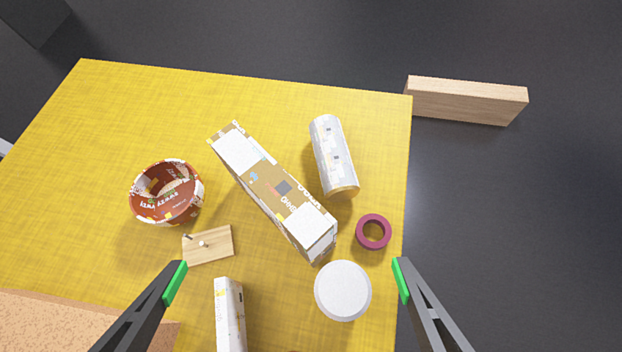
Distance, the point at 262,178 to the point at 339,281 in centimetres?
14.0

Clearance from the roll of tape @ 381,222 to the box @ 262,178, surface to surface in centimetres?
3.1

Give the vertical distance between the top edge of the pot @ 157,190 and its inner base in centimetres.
4.5

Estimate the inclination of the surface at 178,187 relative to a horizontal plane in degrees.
0

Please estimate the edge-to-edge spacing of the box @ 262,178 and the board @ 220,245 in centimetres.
4.8

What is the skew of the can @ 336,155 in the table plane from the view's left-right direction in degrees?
79

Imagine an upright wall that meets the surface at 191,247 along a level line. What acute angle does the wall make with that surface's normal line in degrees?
0

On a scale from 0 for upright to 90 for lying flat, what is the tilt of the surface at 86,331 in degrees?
90

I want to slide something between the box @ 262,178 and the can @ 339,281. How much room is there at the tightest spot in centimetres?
2.4

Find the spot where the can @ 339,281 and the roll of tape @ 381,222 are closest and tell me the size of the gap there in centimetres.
4.8

